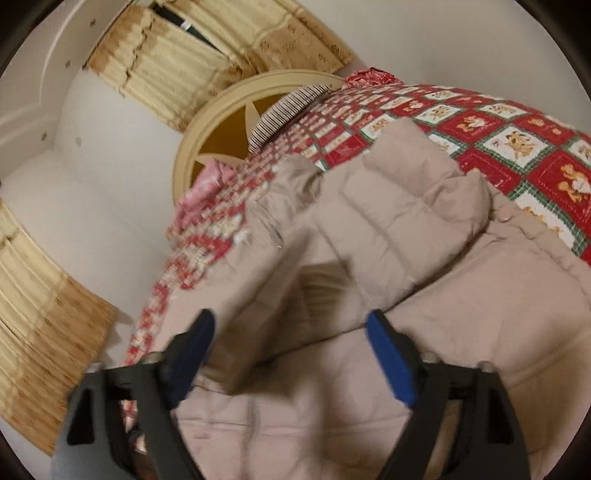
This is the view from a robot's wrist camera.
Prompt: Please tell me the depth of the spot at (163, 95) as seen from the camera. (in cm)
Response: 126.0

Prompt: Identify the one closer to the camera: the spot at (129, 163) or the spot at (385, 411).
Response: spot at (385, 411)

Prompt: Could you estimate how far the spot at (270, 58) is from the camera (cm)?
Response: 116.3

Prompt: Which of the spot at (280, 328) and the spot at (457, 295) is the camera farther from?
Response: spot at (280, 328)

